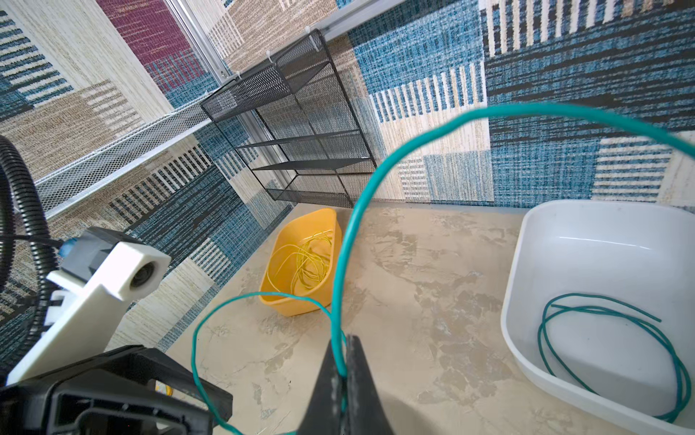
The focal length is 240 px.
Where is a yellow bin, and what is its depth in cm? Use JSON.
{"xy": [319, 222], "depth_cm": 63.3}
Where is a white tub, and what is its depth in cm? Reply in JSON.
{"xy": [619, 249], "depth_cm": 33.1}
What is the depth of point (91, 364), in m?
0.158
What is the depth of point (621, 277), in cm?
31.1
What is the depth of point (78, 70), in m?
0.502
